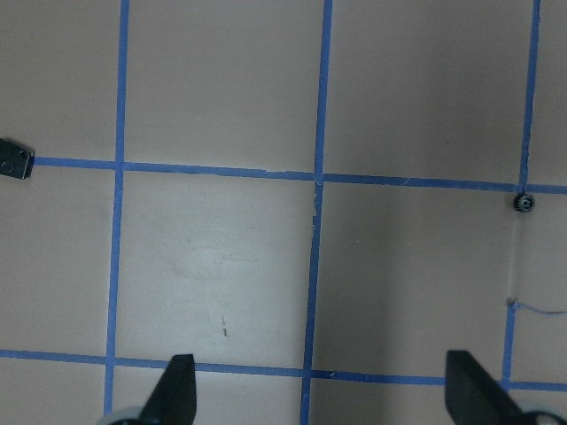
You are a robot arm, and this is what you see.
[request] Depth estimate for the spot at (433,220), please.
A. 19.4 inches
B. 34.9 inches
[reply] A
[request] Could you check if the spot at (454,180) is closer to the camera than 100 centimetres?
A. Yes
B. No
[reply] A
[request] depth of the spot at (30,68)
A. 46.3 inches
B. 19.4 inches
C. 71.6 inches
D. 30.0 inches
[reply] B
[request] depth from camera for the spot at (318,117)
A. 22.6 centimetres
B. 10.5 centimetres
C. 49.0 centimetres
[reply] C
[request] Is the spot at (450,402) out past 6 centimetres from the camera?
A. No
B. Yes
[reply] B
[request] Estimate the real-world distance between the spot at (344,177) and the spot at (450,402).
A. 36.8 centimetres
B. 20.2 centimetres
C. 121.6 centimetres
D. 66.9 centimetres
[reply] A
